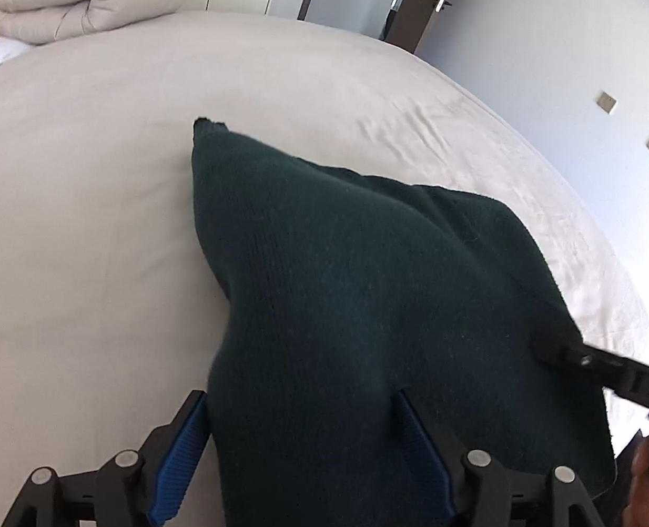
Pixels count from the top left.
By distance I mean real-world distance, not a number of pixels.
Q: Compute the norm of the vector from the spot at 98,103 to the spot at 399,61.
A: 93.3 cm
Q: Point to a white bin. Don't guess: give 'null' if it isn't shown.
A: null
